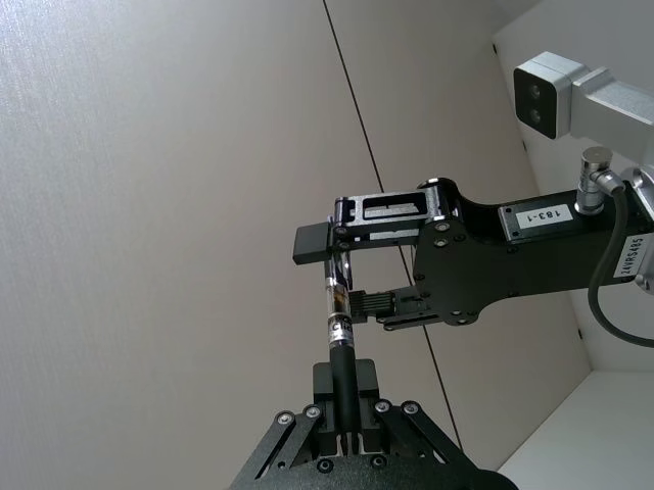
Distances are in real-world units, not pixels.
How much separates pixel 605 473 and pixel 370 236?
1.753ft

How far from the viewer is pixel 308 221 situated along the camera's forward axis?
0.459m

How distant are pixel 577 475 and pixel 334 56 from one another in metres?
0.627

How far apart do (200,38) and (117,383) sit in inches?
13.73

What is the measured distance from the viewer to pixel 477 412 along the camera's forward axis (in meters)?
0.555

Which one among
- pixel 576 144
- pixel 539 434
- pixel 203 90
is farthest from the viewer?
pixel 576 144

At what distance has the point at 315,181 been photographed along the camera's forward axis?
18.83 inches

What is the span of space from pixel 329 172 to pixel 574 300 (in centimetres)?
57.9

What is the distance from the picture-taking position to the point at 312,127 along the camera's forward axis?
0.493 metres

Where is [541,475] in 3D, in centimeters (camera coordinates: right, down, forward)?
(27.8, 31.0, 52.3)

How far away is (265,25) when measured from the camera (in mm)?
482

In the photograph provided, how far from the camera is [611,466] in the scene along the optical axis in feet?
1.653

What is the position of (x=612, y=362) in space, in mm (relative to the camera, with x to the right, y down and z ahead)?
(524, 229, 735)

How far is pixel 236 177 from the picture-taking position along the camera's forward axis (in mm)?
418

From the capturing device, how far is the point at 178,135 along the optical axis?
39.0 cm

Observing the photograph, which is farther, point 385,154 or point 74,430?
point 385,154

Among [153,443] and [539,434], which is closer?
[153,443]
